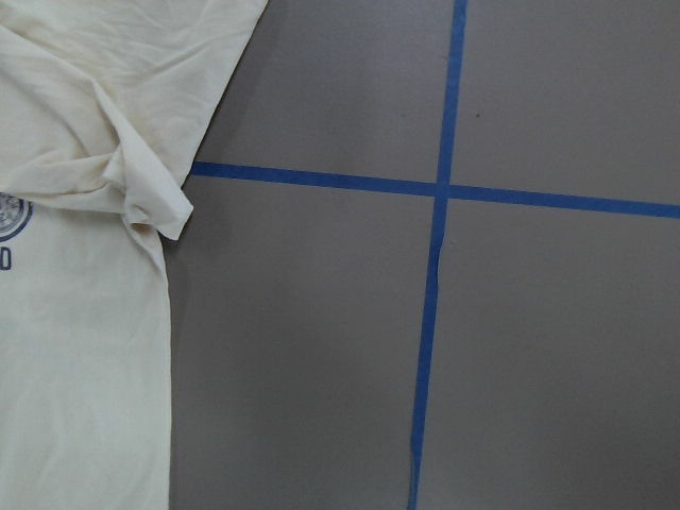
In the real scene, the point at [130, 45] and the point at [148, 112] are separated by 0.048 metres, point to point.
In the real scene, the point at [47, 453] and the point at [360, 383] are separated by 0.236 metres, point to point.
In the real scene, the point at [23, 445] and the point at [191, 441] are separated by 0.121 metres, point to point.
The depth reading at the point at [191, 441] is 0.367 metres.
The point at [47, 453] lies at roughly 0.359 metres from the camera.
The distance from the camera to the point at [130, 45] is 0.337 metres.
